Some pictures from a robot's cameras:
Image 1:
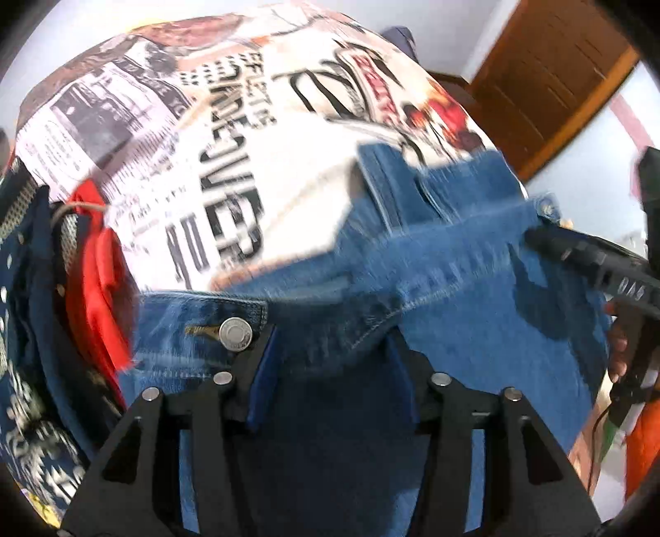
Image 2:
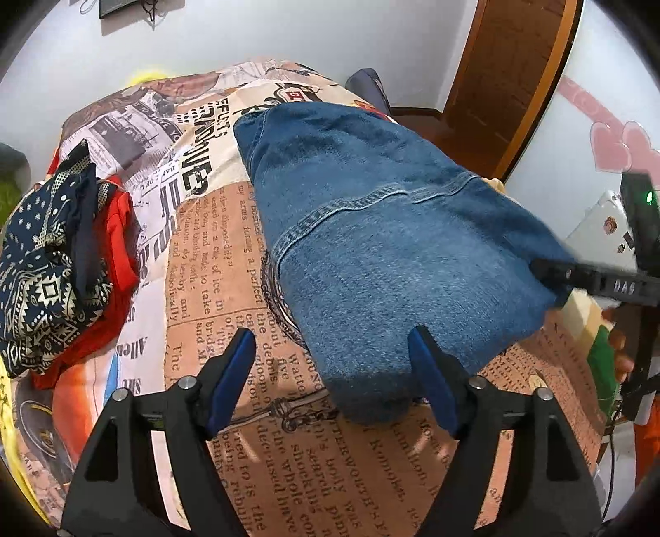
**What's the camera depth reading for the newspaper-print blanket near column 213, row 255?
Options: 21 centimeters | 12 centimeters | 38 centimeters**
21 centimeters

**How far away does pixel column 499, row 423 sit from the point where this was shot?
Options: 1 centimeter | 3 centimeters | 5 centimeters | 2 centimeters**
5 centimeters

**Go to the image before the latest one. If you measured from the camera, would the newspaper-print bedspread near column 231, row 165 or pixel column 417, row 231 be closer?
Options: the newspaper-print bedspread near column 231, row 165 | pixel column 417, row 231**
pixel column 417, row 231

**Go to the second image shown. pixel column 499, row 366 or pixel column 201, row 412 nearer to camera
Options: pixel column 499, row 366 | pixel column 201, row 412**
pixel column 201, row 412

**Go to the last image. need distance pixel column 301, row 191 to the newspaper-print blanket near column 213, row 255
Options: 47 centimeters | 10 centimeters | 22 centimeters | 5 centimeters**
10 centimeters

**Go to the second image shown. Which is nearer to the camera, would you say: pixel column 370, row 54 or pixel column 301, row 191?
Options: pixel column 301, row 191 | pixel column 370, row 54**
pixel column 301, row 191

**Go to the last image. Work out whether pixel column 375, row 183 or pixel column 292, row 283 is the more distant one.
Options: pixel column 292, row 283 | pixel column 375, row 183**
pixel column 375, row 183

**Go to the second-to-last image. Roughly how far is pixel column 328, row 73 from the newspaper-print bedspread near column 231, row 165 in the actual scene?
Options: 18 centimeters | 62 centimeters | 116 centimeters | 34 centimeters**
18 centimeters

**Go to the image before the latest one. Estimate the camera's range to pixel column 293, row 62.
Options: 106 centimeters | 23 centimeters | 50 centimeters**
23 centimeters

